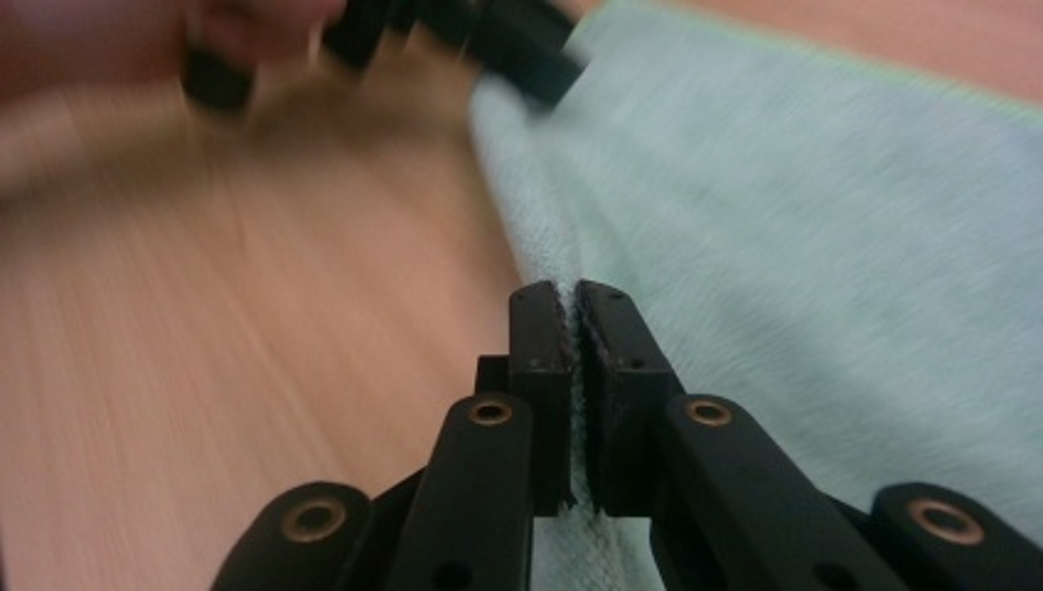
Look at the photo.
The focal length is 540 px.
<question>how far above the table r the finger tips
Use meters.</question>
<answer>~0.040 m</answer>
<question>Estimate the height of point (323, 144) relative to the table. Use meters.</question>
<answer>~0.000 m</answer>
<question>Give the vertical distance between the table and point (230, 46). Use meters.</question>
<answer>~0.041 m</answer>
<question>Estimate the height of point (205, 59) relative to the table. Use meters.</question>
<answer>~0.038 m</answer>
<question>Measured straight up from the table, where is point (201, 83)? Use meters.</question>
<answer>~0.030 m</answer>
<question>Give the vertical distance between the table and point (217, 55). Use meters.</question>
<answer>~0.039 m</answer>
